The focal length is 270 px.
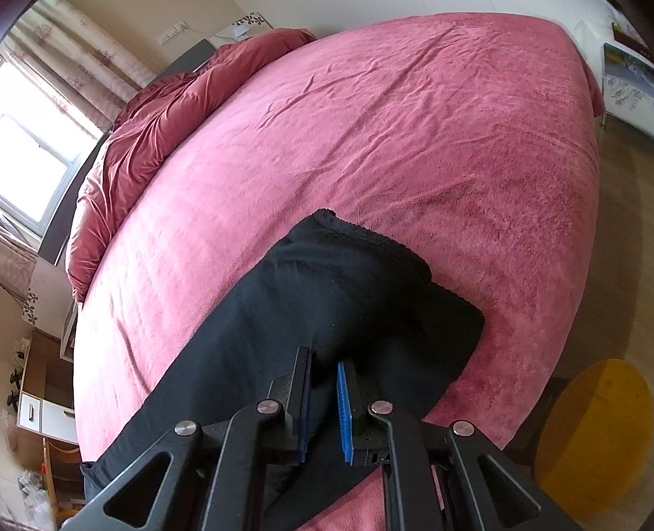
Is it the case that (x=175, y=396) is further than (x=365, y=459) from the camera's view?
Yes

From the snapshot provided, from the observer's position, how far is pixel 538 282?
0.438 ft

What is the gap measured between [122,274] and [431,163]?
669 mm

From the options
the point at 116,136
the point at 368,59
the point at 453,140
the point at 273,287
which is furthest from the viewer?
the point at 116,136

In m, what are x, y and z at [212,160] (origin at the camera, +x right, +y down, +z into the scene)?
(-0.239, -0.226, 0.500)

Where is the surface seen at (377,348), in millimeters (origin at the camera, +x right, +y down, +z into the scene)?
(28, 45, 139)

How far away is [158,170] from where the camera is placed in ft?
2.801

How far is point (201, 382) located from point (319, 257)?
0.125 m

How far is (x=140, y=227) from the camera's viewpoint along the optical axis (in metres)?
0.599

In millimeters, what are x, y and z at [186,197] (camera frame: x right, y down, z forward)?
(-276, -139, 470)

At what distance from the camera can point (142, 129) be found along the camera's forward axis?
0.867m

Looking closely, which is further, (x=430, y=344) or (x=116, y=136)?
(x=116, y=136)

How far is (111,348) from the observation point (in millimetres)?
379

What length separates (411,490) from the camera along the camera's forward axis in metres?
0.041

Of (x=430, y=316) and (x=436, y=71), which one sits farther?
(x=436, y=71)

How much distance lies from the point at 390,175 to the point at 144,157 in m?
1.017

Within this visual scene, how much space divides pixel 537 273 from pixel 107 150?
1415mm

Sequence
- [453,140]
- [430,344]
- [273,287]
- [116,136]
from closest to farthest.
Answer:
[430,344]
[273,287]
[453,140]
[116,136]

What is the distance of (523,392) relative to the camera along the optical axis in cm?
11.1

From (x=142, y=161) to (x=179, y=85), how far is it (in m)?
0.782

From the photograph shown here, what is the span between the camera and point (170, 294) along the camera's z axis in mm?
320

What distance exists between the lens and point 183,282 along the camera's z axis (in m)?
0.314

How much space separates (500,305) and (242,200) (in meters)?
0.311
